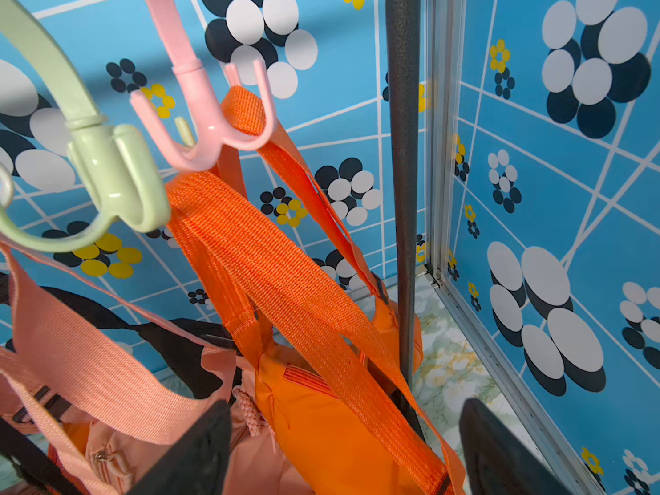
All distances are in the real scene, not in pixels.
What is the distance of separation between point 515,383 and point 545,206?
12.36 inches

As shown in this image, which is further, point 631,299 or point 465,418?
point 631,299

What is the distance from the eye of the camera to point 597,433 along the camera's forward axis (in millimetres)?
381

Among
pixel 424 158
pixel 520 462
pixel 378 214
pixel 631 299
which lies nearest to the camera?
pixel 520 462

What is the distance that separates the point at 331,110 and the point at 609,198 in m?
0.34

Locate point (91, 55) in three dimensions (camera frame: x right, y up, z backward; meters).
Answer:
(-0.264, 0.198, -0.337)

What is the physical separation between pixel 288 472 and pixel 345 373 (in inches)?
13.49

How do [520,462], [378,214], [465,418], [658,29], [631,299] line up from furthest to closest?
1. [378,214]
2. [631,299]
3. [658,29]
4. [465,418]
5. [520,462]

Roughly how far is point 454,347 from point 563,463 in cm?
20.4

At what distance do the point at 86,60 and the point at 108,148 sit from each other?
1.054ft

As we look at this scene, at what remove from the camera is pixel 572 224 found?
1.039ft

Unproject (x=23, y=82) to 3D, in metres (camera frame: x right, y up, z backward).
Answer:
(-0.336, 0.169, -0.337)

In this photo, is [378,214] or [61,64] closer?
[61,64]

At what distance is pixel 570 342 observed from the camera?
0.38 metres

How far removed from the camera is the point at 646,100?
21.9 cm

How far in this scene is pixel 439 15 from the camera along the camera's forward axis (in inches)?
14.81

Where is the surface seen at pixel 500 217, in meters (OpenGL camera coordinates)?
(0.252, 0.041, -0.433)

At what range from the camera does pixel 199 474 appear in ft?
0.25

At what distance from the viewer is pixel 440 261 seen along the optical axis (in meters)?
0.66

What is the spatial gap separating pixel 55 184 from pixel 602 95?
61.8 cm

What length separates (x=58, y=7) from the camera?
310mm

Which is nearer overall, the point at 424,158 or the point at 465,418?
the point at 465,418

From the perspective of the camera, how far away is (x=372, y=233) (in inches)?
23.90
